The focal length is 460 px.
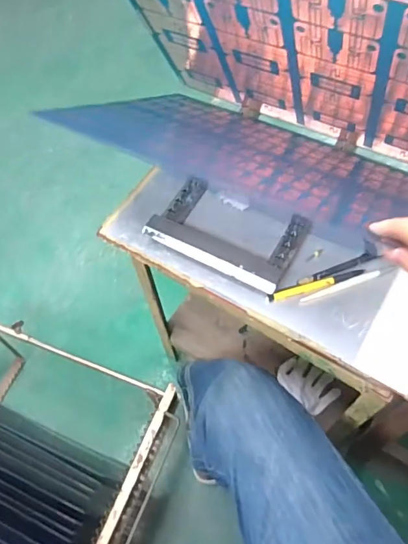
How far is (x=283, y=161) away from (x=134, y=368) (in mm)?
679

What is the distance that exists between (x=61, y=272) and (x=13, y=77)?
2.742 ft

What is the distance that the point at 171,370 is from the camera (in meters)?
1.073

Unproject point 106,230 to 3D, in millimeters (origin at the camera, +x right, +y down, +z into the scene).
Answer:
(-143, -60, 677)

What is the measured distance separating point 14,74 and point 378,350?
1585 millimetres

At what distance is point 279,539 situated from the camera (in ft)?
1.659

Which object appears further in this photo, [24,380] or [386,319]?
[24,380]

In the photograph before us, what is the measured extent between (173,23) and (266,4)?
0.541 ft

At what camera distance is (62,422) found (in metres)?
1.028

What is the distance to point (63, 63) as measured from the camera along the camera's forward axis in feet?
5.367

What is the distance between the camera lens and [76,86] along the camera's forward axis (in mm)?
1576

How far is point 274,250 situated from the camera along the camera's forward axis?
63.5cm

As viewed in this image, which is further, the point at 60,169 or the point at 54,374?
the point at 60,169

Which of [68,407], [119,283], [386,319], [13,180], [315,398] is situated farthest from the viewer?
[13,180]

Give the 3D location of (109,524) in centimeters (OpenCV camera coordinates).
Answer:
(-14.8, 39.4, 73.7)

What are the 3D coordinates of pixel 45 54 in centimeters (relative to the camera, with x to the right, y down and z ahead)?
(-58.0, -79.6, 168.4)

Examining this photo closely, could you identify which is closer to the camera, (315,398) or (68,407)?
(315,398)

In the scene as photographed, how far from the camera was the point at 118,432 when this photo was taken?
1.010 meters

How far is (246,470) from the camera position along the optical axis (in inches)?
21.28

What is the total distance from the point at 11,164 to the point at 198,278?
40.25 inches

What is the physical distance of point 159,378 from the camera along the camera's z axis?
1069mm

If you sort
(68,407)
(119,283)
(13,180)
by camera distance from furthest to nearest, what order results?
(13,180) > (119,283) > (68,407)

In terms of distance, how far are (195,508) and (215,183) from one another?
2.112ft
